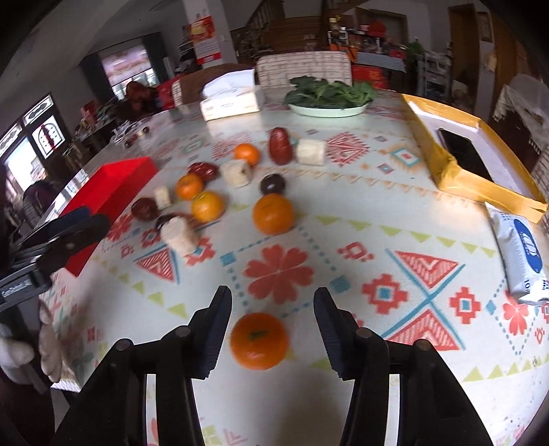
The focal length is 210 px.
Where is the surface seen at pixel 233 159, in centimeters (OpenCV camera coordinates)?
(-5.2, -10.7, 27.3)

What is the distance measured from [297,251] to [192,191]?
0.471 feet

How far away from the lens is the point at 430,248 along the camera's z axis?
149 mm

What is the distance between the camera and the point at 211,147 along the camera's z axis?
1.116 feet

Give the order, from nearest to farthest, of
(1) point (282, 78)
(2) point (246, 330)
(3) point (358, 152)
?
1. (2) point (246, 330)
2. (3) point (358, 152)
3. (1) point (282, 78)

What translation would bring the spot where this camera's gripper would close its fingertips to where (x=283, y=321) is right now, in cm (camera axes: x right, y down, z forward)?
(0.7, 2.3, 1.1)

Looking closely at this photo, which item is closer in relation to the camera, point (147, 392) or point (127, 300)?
point (147, 392)

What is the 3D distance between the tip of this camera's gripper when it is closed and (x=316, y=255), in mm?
58

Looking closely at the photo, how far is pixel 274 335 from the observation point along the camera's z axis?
10.9 cm

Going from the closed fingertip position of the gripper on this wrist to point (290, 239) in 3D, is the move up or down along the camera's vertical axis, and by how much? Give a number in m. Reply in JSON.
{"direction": "up", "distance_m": 0.034}

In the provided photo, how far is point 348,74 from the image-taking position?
25.68 inches

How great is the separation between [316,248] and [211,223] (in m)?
0.112

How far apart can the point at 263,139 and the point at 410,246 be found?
27.3 cm

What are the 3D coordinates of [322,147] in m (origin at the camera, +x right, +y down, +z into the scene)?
(0.058, -0.101, 0.218)

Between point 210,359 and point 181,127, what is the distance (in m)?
0.588

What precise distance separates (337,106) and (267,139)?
5.74 inches

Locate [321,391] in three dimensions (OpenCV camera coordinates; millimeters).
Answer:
(32, 98, 105)

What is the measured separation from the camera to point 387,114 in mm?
338

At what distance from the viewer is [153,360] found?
0.203ft

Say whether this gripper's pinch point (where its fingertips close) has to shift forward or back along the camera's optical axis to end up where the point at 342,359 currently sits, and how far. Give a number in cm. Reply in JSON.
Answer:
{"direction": "back", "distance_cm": 6.3}

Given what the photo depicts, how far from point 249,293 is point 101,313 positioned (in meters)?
0.176

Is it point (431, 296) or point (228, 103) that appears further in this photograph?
point (228, 103)

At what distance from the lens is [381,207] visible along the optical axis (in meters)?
0.188

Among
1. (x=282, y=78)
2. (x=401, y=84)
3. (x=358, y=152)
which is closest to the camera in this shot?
(x=358, y=152)

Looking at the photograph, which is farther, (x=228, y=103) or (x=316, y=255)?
(x=228, y=103)

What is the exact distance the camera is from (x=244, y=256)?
18.1cm

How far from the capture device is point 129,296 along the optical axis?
0.174m
